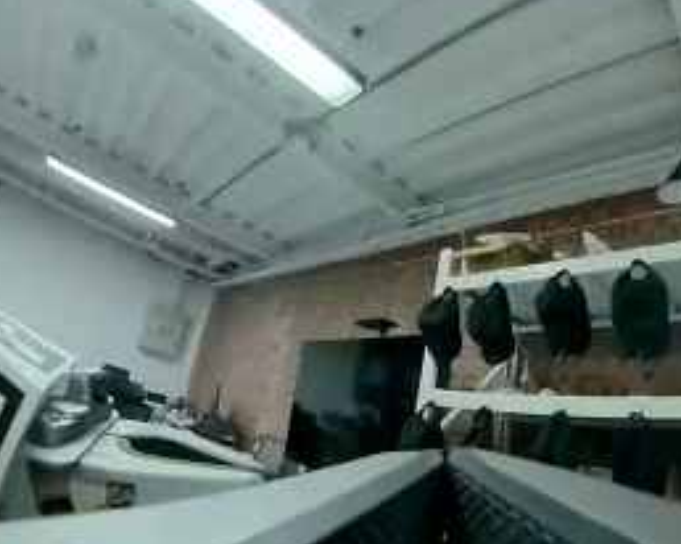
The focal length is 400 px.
The point at (162,167) is how far from the camera? Answer in m. Round it. Return JSON. Answer: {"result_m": 3.5}
At what distance from the camera does the point at (362,283) appear? Answer in m. Round it. Return JSON. Answer: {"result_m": 3.0}
camera distance: the point at (637,481) less than the point at (117,40)? Return JSON. Answer: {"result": true}
